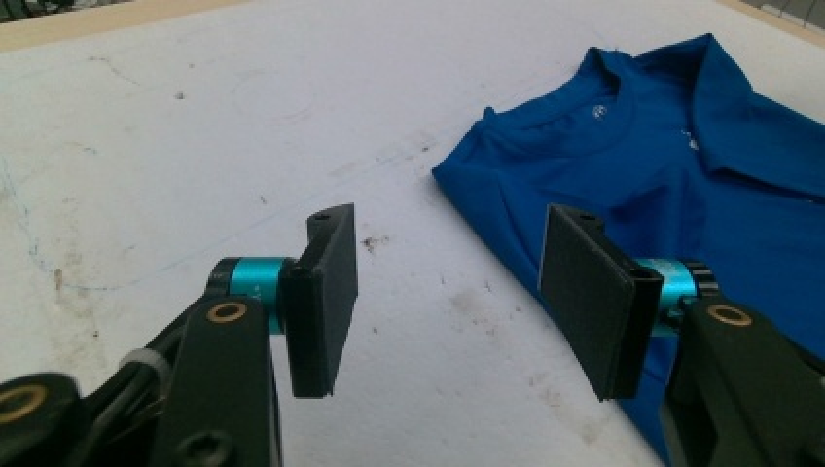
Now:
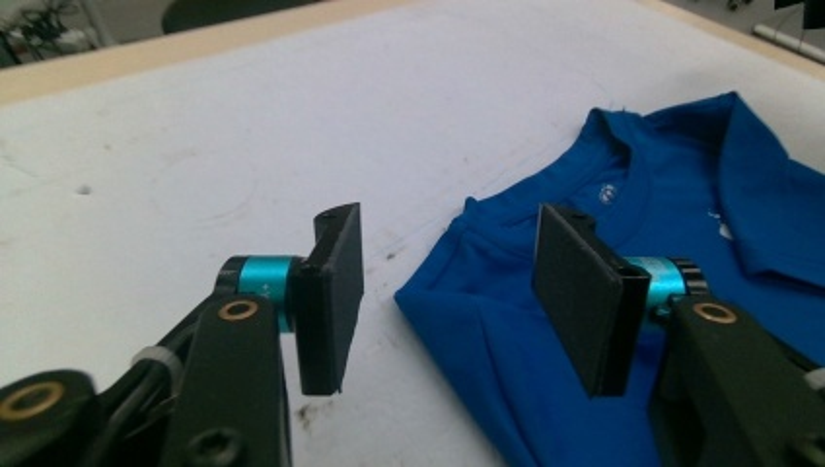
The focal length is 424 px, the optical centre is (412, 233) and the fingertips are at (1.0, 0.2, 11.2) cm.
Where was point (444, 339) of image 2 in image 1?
[470, 196]
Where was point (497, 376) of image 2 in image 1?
[509, 220]
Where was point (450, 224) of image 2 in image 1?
[472, 126]
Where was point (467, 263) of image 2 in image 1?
[487, 152]
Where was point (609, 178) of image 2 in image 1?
[601, 101]
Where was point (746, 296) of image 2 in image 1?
[704, 191]
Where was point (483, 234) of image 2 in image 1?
[499, 132]
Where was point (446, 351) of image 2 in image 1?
[472, 204]
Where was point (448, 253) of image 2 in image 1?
[472, 145]
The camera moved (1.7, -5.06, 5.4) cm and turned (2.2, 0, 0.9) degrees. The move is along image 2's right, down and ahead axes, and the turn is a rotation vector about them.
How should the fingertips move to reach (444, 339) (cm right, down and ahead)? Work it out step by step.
Match in image 1: (470, 196)
Lens distortion: small
Without the rotation = (470, 196) rotated by (-2.2, 0, -0.9) degrees = (469, 211)
Shift in y = 211 - 339 = -128 px
Pixels from centre = 211 - 233 = -22 px
Depth = (focal length * move down - pixels from centre * move ahead) / shift = (424 * (-5.06) - (-22) * 5.4) / (-128) = (-2145.44 - (-118.8)) / (-128) = -2026.64 / (-128) = 15.8 cm
Right of the camera = (x - centre x) * depth / focal length = (444 - 412) * 15.8 / 424 = 1.2 cm
Down from the camera = (y - centre y) * depth / focal length = (339 - 233) * 15.8 / 424 = 4.0 cm
From the fingertips = (right, down, depth) - fingertips = (1.2, 4.0, 15.8) - (1.0, 0.2, 11.2) = (0.2, 3.8, 4.6) cm
If I closed now, would that point be between the fingertips? no
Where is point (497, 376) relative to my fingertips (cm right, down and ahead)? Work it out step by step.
Match in image 1: (509, 220)
Lens distortion: small
Without the rotation = (509, 220) rotated by (-2.2, 0, -0.9) degrees = (509, 235)
Shift in y = 235 - 376 = -141 px
Pixels from centre = 235 - 233 = 2 px
Depth = (focal length * move down - pixels from centre * move ahead) / shift = (424 * (-5.06) - 2 * 5.4) / (-141) = (-2145.44 - 10.8) / (-141) = -2156.24 / (-141) = 15.3 cm
Right of the camera = (x - centre x) * depth / focal length = (497 - 412) * 15.3 / 424 = 3.1 cm
Down from the camera = (y - centre y) * depth / focal length = (376 - 233) * 15.3 / 424 = 5.2 cm
From the fingertips = (right, down, depth) - fingertips = (3.1, 5.2, 15.3) - (1.0, 0.2, 11.2) = (2.1, 5.0, 4.1) cm
If I closed now, would that point be between the fingertips? no
